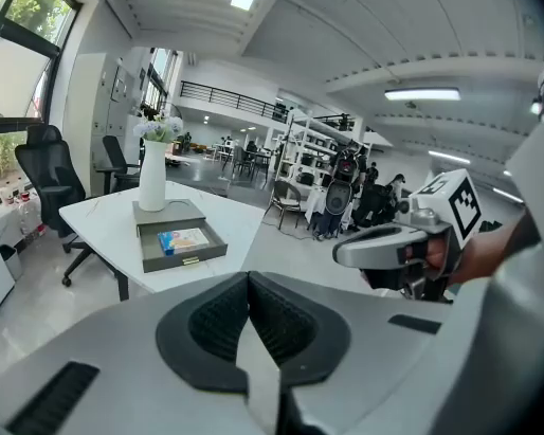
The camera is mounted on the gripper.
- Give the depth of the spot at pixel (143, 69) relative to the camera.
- 1.80 meters
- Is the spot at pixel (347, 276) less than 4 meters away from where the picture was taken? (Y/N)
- Y
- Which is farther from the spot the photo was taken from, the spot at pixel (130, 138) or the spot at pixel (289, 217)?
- the spot at pixel (289, 217)
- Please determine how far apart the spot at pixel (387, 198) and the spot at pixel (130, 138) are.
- 4.45 meters
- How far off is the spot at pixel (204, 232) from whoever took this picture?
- 0.51 meters
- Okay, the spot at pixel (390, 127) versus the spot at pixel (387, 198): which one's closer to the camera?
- the spot at pixel (387, 198)
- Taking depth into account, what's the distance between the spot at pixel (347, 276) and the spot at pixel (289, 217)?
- 1.57 meters
